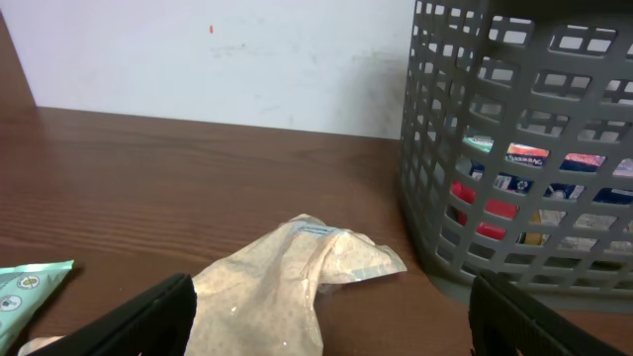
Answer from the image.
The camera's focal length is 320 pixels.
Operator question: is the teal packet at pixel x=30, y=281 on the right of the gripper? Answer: No.
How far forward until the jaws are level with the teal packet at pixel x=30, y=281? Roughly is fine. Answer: Approx. 12 cm.
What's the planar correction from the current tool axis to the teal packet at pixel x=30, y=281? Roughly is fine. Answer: Left: 23 cm, down: 11 cm.
